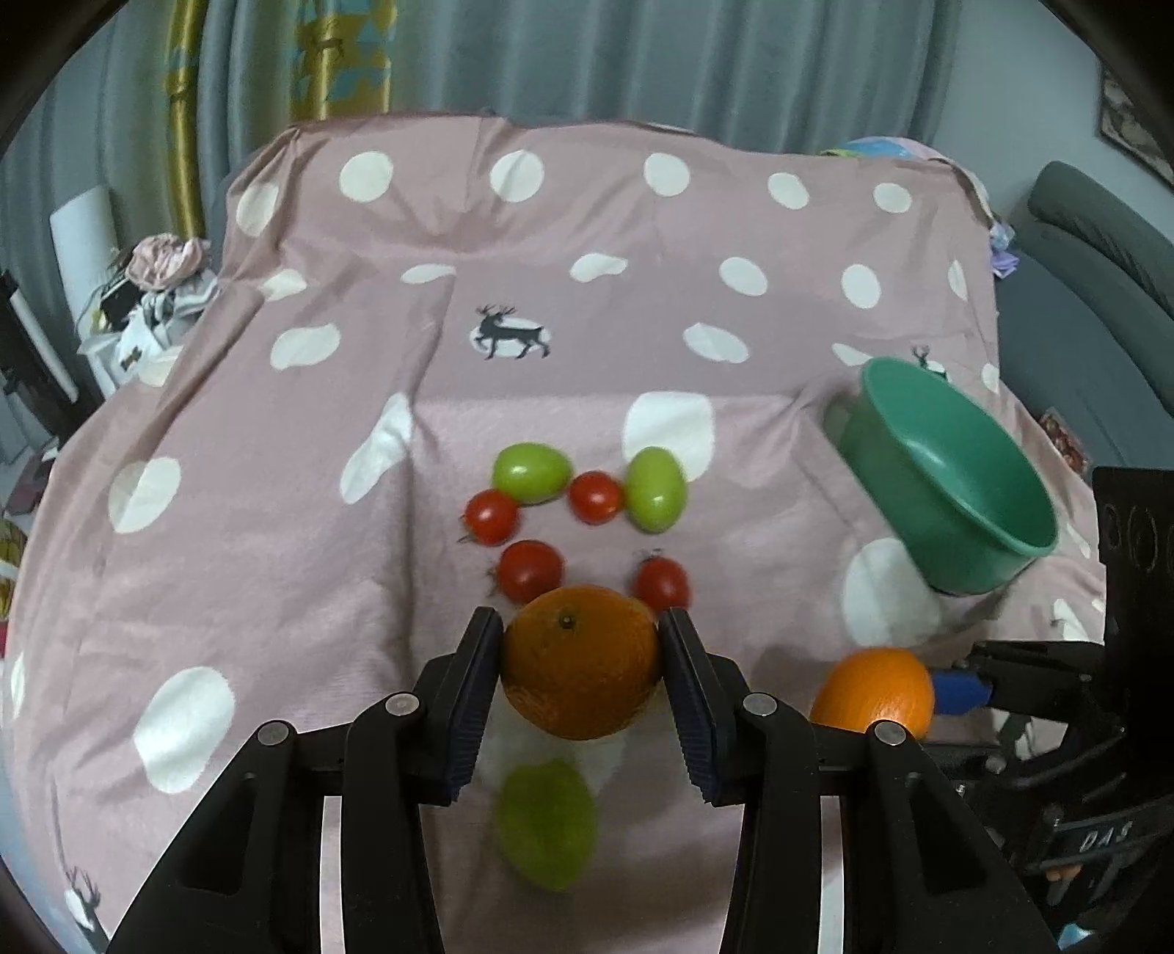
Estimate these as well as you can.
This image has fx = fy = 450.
breadth of the red tomato near x=596, y=498 - 1.2 inches.
the green fruit near x=544, y=816 vs the pink spotted cloth near x=246, y=551 closest - The green fruit.
